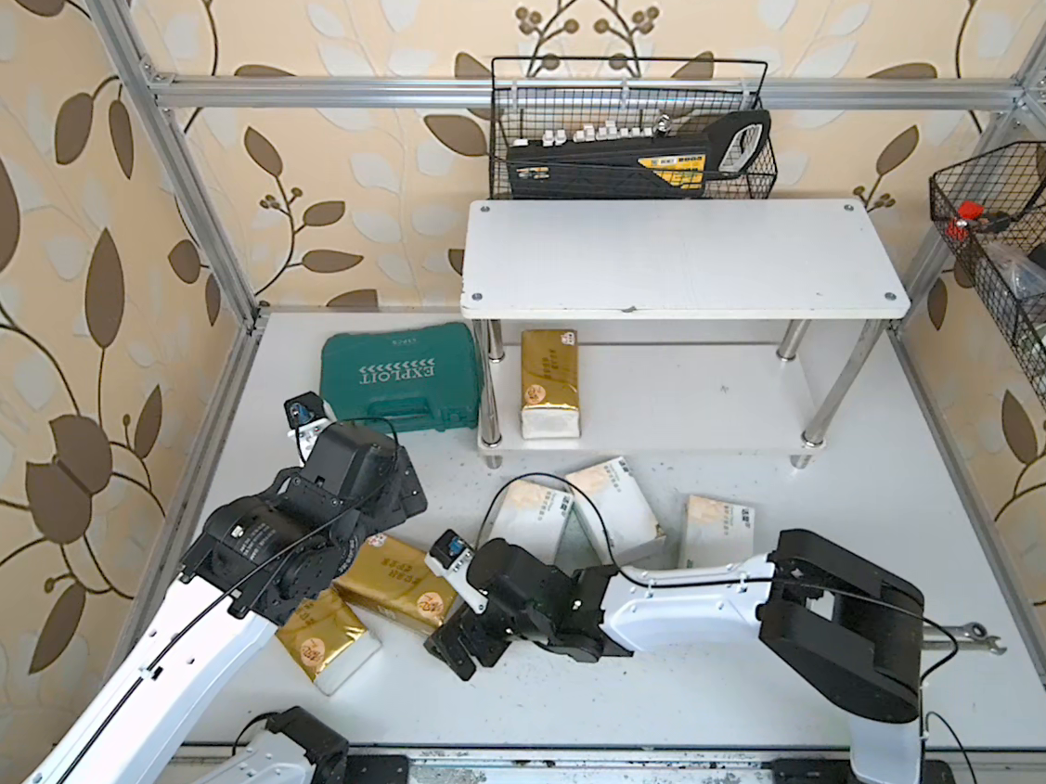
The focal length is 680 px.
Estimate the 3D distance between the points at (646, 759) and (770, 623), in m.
0.400
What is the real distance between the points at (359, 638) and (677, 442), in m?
0.497
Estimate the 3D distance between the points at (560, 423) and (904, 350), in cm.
70.7
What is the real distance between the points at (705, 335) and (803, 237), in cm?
39.4
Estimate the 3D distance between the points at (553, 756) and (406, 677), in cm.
20.1
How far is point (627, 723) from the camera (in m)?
0.805
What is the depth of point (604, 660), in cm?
65.0
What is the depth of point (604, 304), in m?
0.754
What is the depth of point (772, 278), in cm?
78.0
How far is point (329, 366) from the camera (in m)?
1.090
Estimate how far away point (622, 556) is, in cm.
90.3
